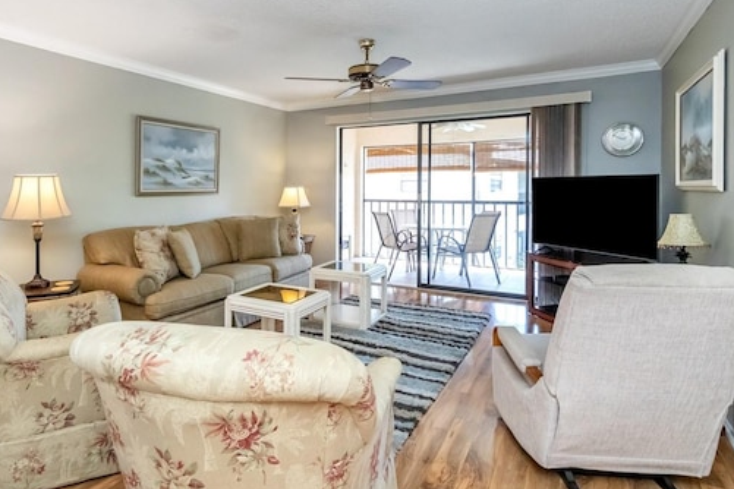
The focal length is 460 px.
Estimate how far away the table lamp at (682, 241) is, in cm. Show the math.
Endpoints: (671, 213), (698, 248)
Real size: about 24.7 cm
Size in the image = sqrt((698 - 671)^2 + (248 - 213)^2) = 44 px
Distance from the camera = focal length * real size / size in the image = 460 * 24.7 / 44 = 258.2 cm
